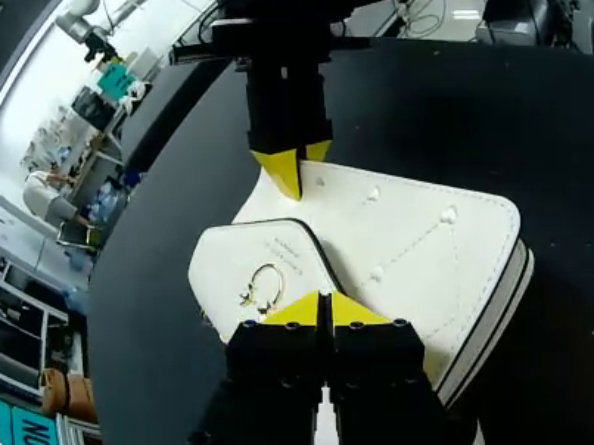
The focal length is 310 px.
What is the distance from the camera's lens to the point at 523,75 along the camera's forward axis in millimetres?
162

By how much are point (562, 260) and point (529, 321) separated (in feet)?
0.12

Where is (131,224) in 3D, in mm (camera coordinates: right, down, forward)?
(-333, 13, 568)

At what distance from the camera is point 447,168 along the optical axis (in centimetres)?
18.3

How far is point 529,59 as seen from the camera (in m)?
0.16

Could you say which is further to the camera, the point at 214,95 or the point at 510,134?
the point at 214,95

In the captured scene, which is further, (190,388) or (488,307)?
(190,388)

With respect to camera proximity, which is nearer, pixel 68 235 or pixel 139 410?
pixel 139 410

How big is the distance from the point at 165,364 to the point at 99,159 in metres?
4.62

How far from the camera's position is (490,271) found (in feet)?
0.29

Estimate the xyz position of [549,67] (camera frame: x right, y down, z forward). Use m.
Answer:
(0.181, -0.107, 0.148)

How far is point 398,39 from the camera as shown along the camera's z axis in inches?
10.94

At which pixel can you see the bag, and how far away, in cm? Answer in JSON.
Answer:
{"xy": [413, 252], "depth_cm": 11.9}

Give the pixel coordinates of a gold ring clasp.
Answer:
[264, 288]

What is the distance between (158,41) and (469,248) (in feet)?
15.48

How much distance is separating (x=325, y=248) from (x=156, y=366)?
26.9cm

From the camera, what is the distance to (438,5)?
4.786ft

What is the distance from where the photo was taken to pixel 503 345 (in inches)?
4.68

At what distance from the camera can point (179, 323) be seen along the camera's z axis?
0.30 metres
